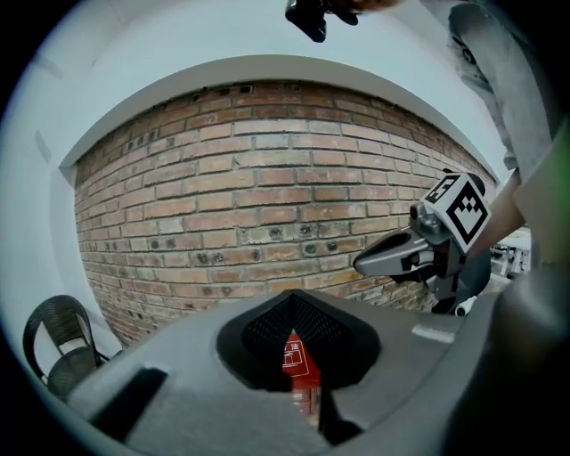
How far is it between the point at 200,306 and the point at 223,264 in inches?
8.43

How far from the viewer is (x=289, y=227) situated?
41.4 centimetres

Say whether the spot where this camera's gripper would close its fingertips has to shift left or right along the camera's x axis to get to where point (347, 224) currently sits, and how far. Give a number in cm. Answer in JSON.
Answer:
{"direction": "right", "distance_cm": 19.5}

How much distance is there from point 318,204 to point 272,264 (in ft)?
0.79

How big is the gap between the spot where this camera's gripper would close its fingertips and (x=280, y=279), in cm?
34.4

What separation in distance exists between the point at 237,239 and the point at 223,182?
0.18m

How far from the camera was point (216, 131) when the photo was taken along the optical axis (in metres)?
0.35

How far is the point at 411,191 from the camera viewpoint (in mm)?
458

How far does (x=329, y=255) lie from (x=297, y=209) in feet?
0.63

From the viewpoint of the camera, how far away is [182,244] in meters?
0.38

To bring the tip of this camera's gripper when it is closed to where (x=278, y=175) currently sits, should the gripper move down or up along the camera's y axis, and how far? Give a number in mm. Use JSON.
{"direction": "up", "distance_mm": 207}

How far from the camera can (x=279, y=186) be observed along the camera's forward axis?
400 mm

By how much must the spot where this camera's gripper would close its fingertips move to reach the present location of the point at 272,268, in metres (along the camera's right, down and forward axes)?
(-0.059, 0.083, 0.309)

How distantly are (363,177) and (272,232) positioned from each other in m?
0.37

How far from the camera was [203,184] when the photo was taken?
0.37m

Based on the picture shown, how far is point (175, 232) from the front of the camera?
37.0cm

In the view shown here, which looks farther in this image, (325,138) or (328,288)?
(328,288)

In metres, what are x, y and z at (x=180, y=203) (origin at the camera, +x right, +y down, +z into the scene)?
(-0.348, -0.074, 0.364)

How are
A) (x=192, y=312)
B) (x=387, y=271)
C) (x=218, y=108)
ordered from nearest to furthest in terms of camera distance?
(x=387, y=271), (x=218, y=108), (x=192, y=312)

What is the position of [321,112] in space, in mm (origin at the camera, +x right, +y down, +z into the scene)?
(119, -402, 384)

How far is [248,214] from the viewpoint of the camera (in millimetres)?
394

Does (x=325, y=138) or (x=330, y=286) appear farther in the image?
(x=330, y=286)

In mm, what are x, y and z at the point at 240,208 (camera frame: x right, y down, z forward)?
(-144, -53, 394)

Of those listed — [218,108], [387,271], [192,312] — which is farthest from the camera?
[192,312]

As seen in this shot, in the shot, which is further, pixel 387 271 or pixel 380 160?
pixel 380 160

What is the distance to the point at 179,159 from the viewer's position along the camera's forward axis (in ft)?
1.14

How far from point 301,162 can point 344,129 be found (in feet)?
0.71
